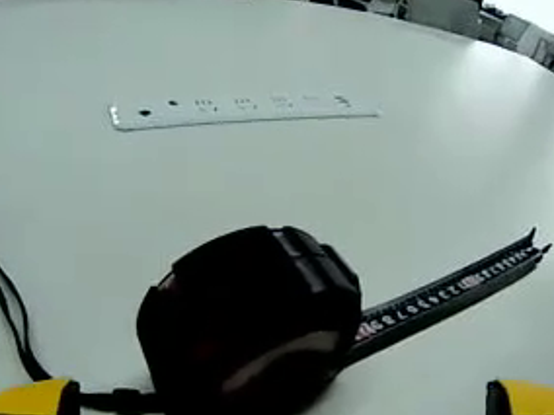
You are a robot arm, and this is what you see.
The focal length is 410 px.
Prompt: Is the surface at <2, 147> or the surface at <100, 357> the nearer one?
Response: I'd say the surface at <100, 357>.

Prompt: Any idea how far the surface at <98, 43> is from the surface at <184, 186>? [cm]
Response: They're about 31.4 cm apart.

Prompt: Depth estimate for the surface at <184, 186>, please. [cm]
Response: 28.1 cm, roughly.

Prompt: i need the depth for the surface at <434, 51>
[cm]
Response: Roughly 88.3 cm from the viewpoint.

Prompt: How far apart, point to point, are the surface at <158, 26> and the surface at <2, 147>? [cm]
Response: They're about 37.0 cm apart.

Prompt: Report the depth value at the surface at <143, 96>. [cm]
Response: Estimated at 36.9 cm.

